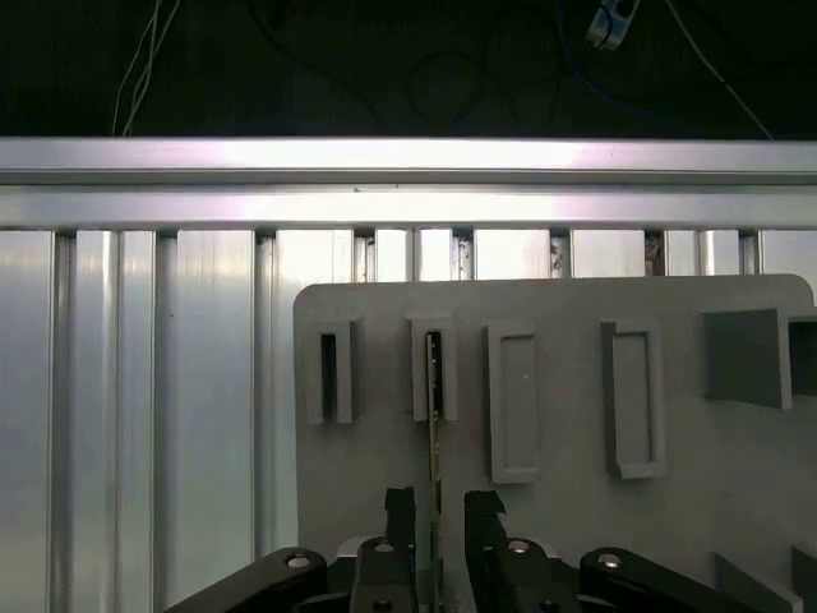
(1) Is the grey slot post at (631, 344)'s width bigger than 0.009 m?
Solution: Yes.
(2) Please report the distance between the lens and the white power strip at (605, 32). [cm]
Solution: 105.2 cm or so.
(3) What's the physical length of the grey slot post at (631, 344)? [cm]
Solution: Around 5.8 cm, longest side.
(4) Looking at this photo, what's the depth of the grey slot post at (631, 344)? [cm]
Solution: It's roughly 18.9 cm from the lens.
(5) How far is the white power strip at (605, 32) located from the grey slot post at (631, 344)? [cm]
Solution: About 110.4 cm apart.
